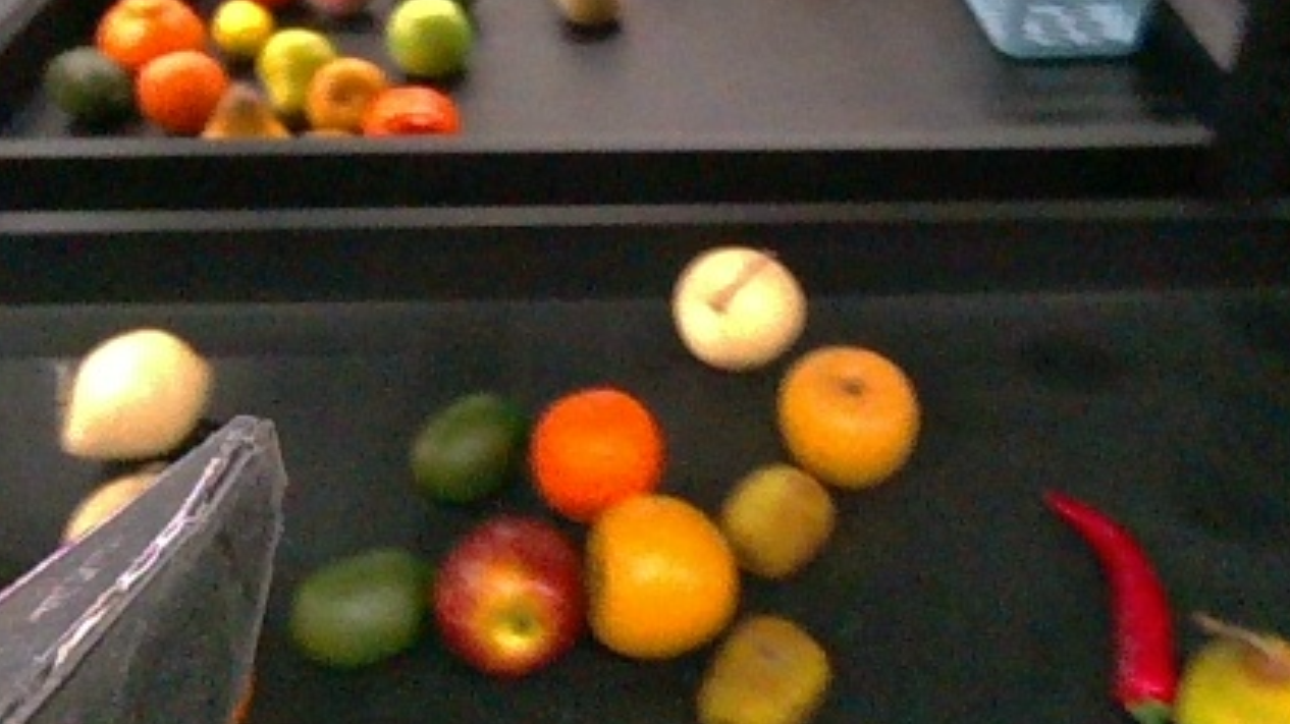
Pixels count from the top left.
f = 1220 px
Query: If this photo were flipped left-to-right, would the red apple be to the left or right of the red chilli pepper at x=1135, y=615?
Result: right
Query: Suppose a haze effect is added that grows stronger toward the bottom of the picture; which of the red chilli pepper at x=1135, y=615 or the pale round stemmed fruit at x=741, y=310 looks hazier?
Result: the red chilli pepper
Query: If your eyes travel up the frame, which of the pale round stemmed fruit at x=741, y=310 or the red apple is the final one they meet?
Result: the pale round stemmed fruit
Query: If the camera were pointing due south, would the red apple be west or east of the pale round stemmed fruit at x=741, y=310?
Result: east
